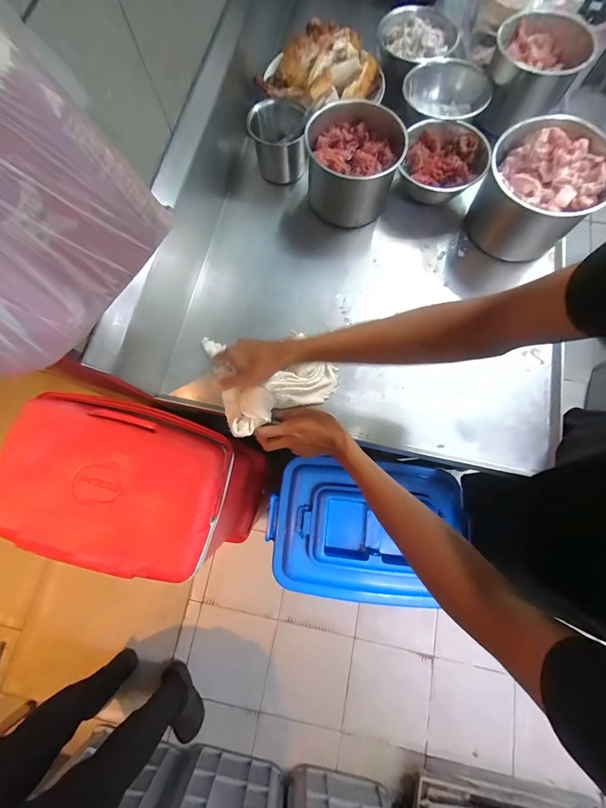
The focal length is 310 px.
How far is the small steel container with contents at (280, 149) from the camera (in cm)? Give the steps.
Endpoints: (276, 98), (276, 184)
Actual span ≈ 17.3 cm
Span in the image = 184 − 98 = 86 px
Distance = focal length × actual span ÷ span in the image = 310 × 17.3 ÷ 86 = 62.4 cm
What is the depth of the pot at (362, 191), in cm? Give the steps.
Endpoints: (354, 100), (354, 229)
Actual span ≈ 24.4 cm
Span in the image = 229 − 100 = 129 px
Distance = focal length × actual span ÷ span in the image = 310 × 24.4 ÷ 129 = 58.6 cm
